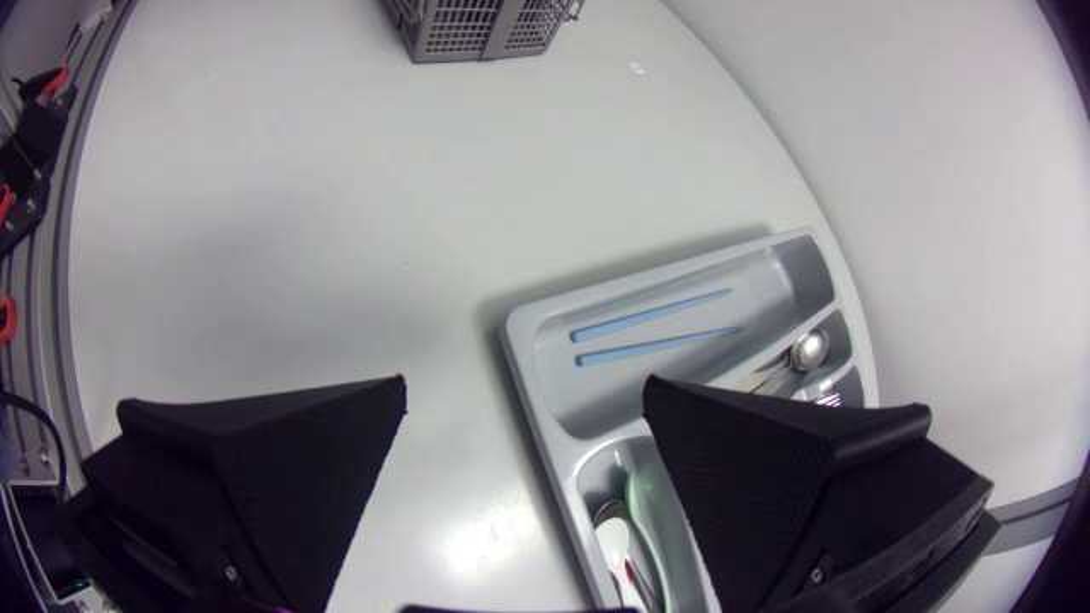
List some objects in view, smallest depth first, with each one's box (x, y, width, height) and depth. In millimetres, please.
metal spoon: [594, 501, 69, 112], 202 mm
white spoon: [594, 518, 53, 95], 204 mm
gray cutlery tray: [502, 228, 365, 385], 247 mm
gray plastic basket: [383, 0, 201, 63], 256 mm
metal spoon: [751, 327, 78, 66], 321 mm

